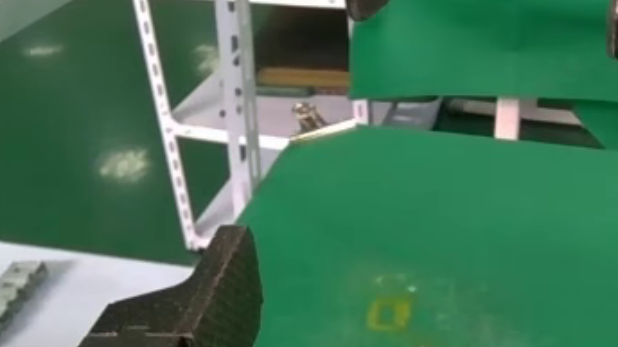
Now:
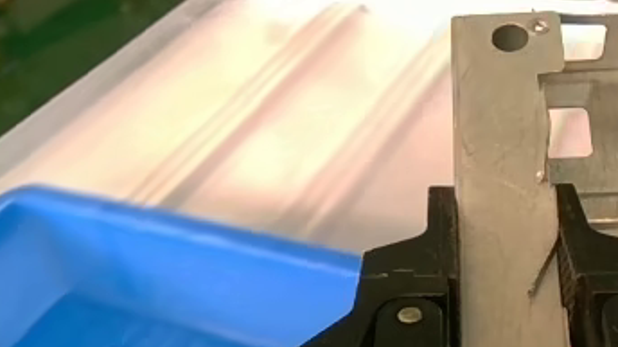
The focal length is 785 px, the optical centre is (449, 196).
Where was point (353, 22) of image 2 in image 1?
out of view
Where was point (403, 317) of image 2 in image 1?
on the gripper
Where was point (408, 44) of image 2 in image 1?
out of view
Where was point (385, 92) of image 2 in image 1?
out of view
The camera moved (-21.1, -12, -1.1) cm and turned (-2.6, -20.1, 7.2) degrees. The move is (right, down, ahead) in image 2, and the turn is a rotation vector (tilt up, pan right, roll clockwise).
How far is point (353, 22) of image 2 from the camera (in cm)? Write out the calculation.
Match in image 1: out of view, so can't triangulate
Estimated depth: about 72.3 cm
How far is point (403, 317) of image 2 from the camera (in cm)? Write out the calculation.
Match in image 1: it moves with the camera, so can't triangulate
Estimated depth: about 12.3 cm
